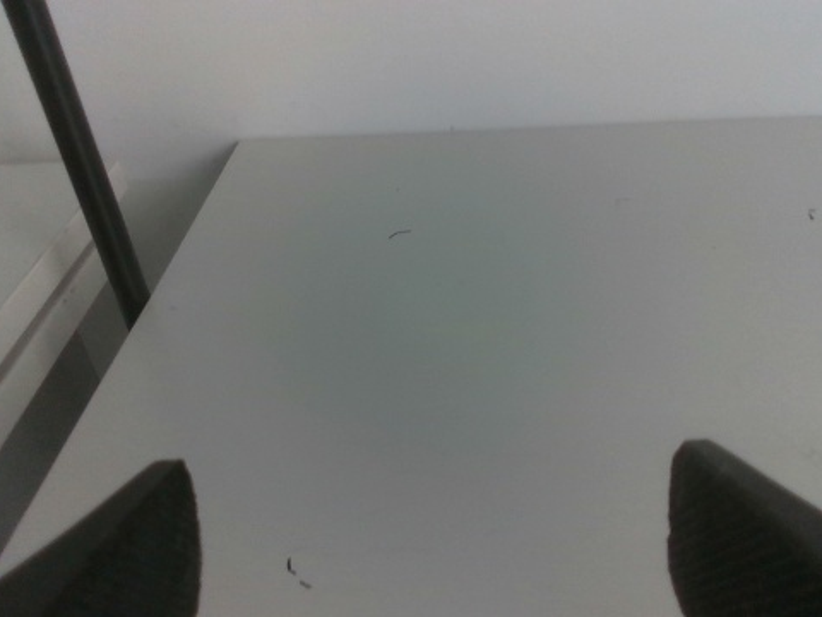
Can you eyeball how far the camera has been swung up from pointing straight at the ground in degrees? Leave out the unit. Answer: 54
